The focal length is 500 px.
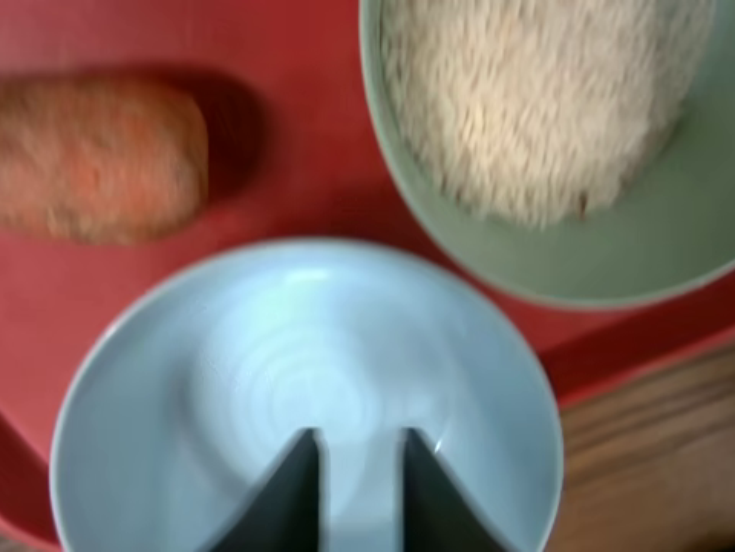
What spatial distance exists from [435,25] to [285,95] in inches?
1.63

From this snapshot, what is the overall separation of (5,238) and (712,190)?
0.185 metres

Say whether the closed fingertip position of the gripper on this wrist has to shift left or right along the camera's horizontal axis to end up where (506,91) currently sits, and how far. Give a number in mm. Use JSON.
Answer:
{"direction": "right", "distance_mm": 36}

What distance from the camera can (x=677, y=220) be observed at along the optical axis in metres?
0.125

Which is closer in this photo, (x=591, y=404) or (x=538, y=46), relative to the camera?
(x=538, y=46)

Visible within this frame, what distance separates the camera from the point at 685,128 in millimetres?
135

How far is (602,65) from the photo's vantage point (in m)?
0.127

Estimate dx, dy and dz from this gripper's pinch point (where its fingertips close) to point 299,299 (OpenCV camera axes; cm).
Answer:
(-1.8, -2.7, 4.6)

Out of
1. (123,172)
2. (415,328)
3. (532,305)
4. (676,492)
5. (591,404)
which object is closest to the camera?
(123,172)

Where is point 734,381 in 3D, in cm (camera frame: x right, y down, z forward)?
(14.9, 4.3, 20.1)

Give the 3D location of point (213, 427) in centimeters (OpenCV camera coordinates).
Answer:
(-4.8, 4.7, 15.4)

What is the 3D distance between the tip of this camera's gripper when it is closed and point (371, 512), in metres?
0.082

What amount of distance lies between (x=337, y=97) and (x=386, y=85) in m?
0.019

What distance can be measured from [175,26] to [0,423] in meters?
0.132

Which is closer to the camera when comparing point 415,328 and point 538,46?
point 538,46

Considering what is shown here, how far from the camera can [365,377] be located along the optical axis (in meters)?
0.157

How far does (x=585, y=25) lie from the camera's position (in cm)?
12.2

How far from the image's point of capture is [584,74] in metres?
0.126

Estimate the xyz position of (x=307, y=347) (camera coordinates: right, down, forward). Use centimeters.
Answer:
(-1.8, 2.1, 14.9)

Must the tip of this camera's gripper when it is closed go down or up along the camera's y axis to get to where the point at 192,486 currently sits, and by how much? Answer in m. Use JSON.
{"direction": "down", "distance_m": 0.031}

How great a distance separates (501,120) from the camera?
12.4 cm

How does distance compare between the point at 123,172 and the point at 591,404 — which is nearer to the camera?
the point at 123,172

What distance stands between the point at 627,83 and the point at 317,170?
3.36 inches

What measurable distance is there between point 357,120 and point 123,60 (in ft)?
0.196

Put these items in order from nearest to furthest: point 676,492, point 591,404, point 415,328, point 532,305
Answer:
point 415,328 → point 532,305 → point 591,404 → point 676,492

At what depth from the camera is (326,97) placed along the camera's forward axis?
131 millimetres

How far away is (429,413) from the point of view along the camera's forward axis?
0.522ft
